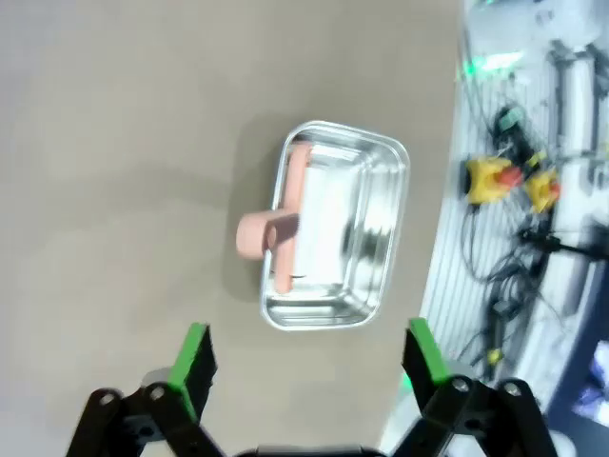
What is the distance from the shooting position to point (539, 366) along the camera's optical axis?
859 mm

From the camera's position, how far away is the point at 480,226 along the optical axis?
675mm

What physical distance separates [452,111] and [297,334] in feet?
1.122

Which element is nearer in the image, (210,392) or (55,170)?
(55,170)

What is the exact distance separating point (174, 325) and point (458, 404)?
0.299 m

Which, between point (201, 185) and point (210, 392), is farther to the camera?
point (210, 392)

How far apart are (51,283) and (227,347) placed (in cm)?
19.6

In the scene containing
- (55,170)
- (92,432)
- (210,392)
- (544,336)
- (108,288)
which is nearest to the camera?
(92,432)

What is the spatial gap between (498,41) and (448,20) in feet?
0.779

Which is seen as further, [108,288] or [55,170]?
[108,288]

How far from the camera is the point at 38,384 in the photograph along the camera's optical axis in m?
0.270

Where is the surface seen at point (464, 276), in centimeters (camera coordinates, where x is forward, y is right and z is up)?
(68.5, 34.7, -9.2)

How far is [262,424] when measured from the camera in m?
0.385

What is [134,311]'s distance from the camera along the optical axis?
0.306 m

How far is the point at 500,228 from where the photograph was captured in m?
0.710

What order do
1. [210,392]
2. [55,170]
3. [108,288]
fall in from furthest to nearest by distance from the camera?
1. [210,392]
2. [108,288]
3. [55,170]

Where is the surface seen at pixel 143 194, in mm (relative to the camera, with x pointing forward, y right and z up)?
(292, -147, 36)

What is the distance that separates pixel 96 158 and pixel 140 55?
0.335 ft

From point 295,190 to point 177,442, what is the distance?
22.7 cm

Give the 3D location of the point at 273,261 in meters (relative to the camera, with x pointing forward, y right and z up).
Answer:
(0.300, -0.026, -0.024)

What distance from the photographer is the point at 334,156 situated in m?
0.352

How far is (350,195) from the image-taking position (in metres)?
0.373

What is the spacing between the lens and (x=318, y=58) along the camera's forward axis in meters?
0.327
